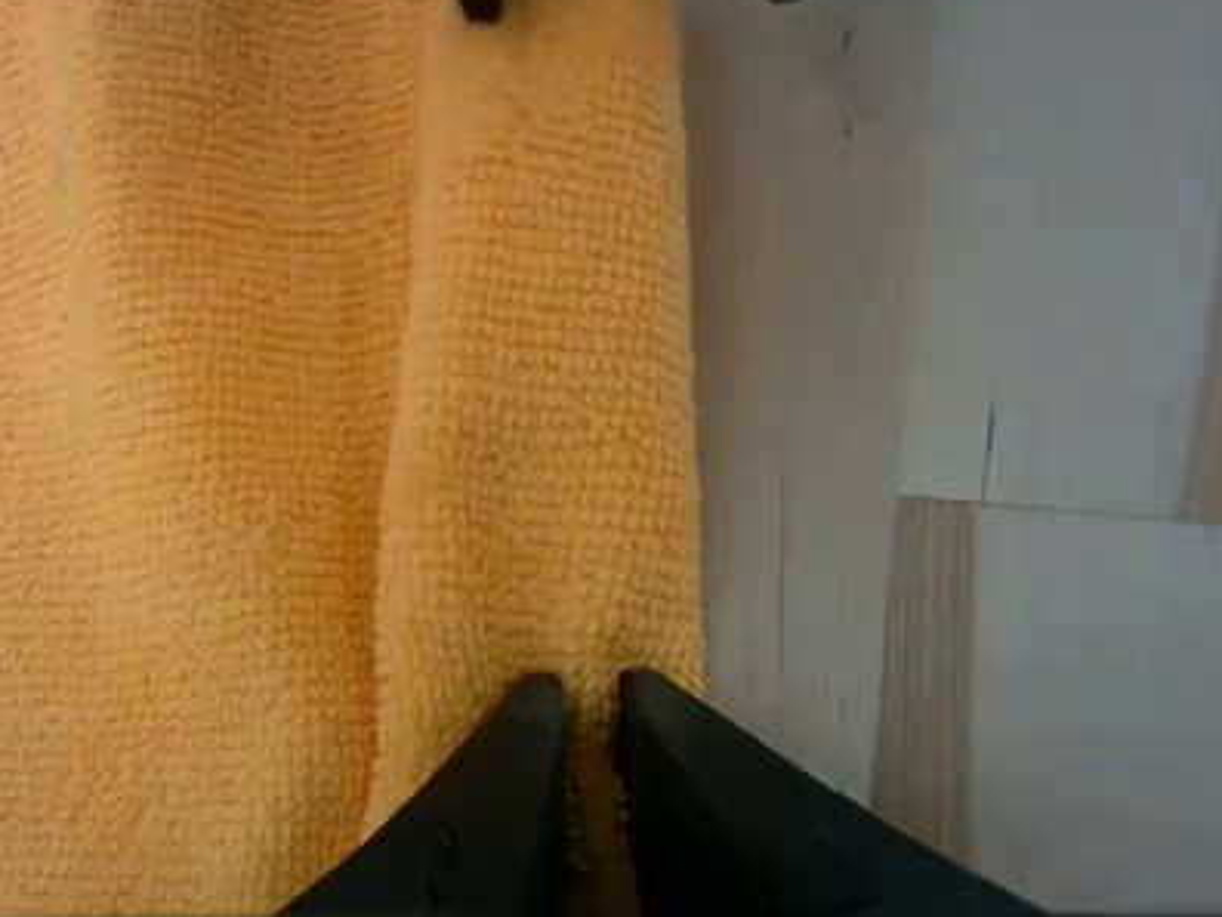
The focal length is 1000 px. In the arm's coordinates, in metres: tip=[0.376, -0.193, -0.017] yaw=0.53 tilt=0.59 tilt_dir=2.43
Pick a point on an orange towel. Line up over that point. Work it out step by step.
Orange towel: pixel (112, 446)
Spot straight below the gripper: (595, 725)
Error right in the image: about -0.058 m
Error up in the image: about 0.035 m
Image right, in the arm's axes = (cos(yaw), sin(yaw)) = (cos(0.53), sin(0.53)) = (0.863, 0.506)
Image up, in the arm's axes = (-sin(yaw), cos(yaw)) = (-0.506, 0.863)
Move = error right * image right + error up * image up = -0.058 * (0.863, 0.506) + 0.035 * (-0.506, 0.863) = (-0.068, 0.001) m
New position = tip + move = (0.376, -0.193) + (-0.068, 0.001) = (0.308, -0.192) m
Length of the move = sqrt((-0.068)^2 + 0.001^2) = 0.068 m
Lined up already (within 0.02 m)? 0.068 >= 0.02, so no
